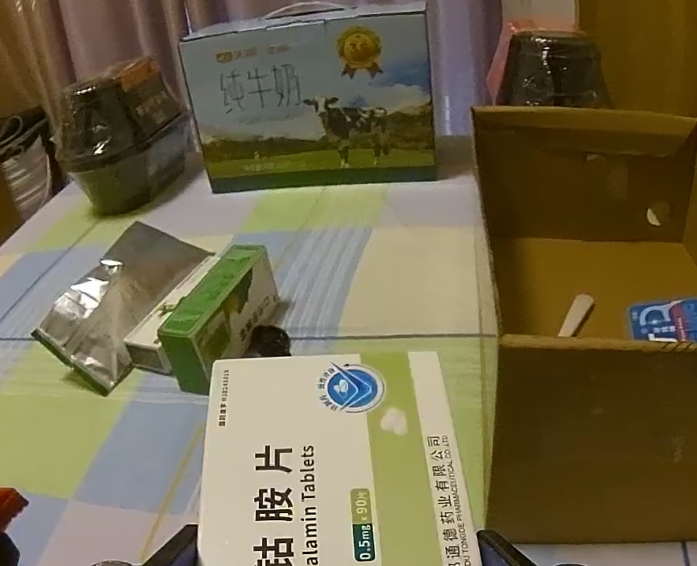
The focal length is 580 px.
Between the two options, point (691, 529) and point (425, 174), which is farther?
point (425, 174)

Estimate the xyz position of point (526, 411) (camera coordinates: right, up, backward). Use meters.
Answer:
(0.071, -0.049, -0.224)

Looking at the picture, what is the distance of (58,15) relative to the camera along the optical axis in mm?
1486

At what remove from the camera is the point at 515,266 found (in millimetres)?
495

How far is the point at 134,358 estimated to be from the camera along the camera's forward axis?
1.437 feet

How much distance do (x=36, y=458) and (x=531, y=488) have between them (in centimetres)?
32.8

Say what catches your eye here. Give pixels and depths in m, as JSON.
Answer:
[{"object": "blue packet", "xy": [670, 319], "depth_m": 0.300}, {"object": "open cardboard box", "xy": [690, 420], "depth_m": 0.212}, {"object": "pale stick", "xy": [577, 313], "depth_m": 0.420}, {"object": "white Mecobalamin tablet box", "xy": [342, 508], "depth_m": 0.126}]

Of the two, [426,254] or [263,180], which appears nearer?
[426,254]

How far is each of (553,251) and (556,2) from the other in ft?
1.662

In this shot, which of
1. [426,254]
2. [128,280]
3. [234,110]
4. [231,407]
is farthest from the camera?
[234,110]

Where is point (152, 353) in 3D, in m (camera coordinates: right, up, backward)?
(-0.145, -0.049, -0.421)

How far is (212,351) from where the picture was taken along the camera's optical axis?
15.78 inches

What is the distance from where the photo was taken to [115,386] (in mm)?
426

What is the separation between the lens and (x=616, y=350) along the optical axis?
201 millimetres

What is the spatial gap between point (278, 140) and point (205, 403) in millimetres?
365

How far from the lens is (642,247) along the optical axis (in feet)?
1.664

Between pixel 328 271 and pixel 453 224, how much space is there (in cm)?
13.9

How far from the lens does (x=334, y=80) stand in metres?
0.618
